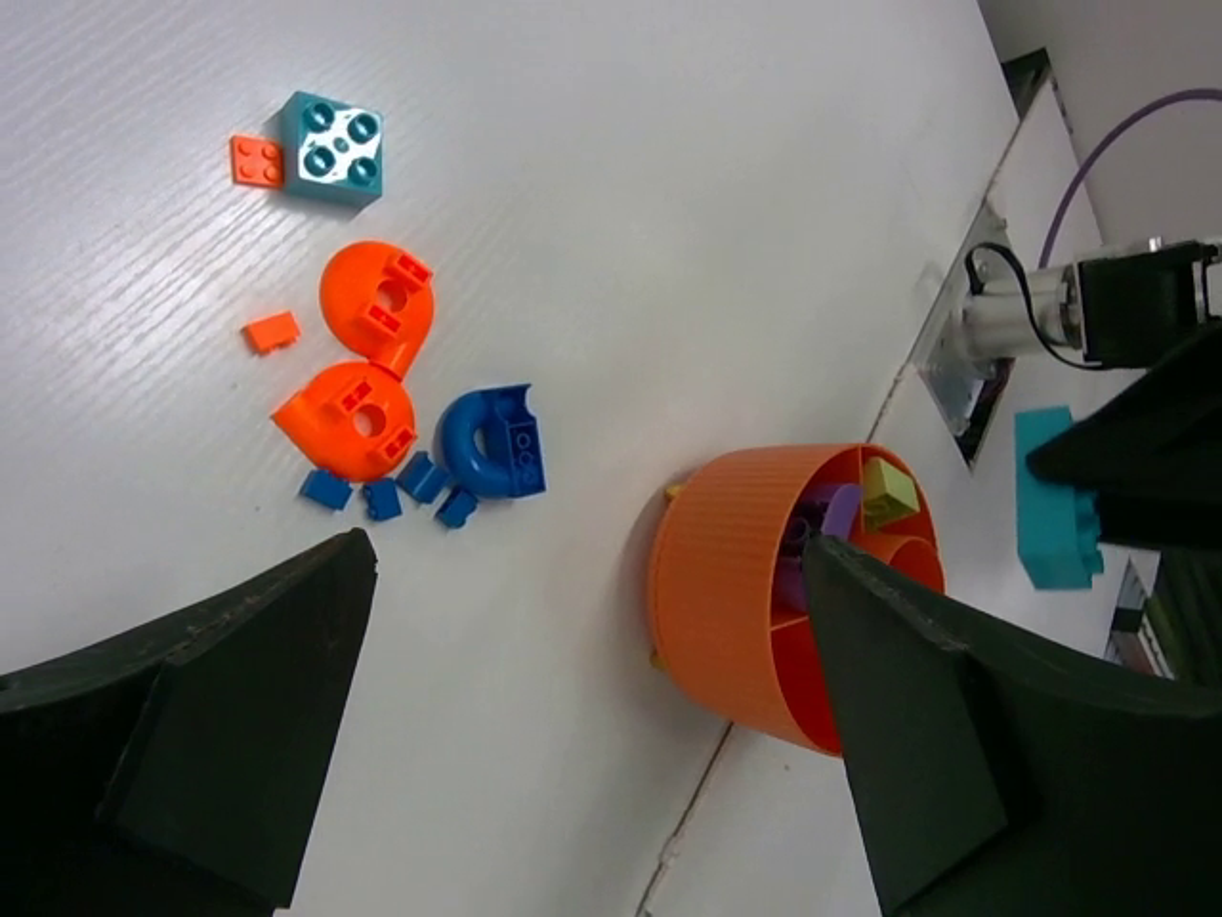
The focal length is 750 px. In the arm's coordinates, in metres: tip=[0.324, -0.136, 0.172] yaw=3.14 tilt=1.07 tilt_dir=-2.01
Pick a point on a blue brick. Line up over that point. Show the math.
Blue brick: at (1058, 520)
Spot straight below the gripper: (323, 526)
Error right in the image ≈ 0.202 m
Error up in the image ≈ 0.000 m
Image right, in the arm's axes = (cos(yaw), sin(yaw)) = (cos(3.14), sin(3.14)) = (-1.000, 0.002)
Image up, in the arm's axes = (-sin(yaw), cos(yaw)) = (-0.002, -1.000)
Move = error right · image right + error up · image up = 0.202 · (-1.000, 0.002) + 0.000 · (-0.002, -1.000) = (-0.202, 0.000) m
Goal = tip + move = (0.324, -0.136) + (-0.202, 0.000) = (0.122, -0.136) m
Length of the move = √((-0.202)² + 0.000²) = 0.202 m
Lined up already (within 0.02 m)? 0.202 ≥ 0.02, so no
